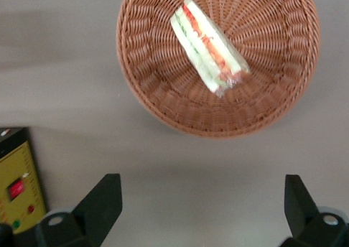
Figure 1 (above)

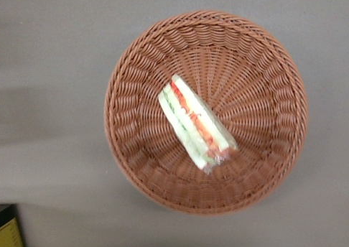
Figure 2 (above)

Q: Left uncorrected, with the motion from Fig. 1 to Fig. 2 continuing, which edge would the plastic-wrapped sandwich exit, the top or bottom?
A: bottom
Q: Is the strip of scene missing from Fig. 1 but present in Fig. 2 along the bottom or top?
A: top
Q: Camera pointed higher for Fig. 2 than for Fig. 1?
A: yes
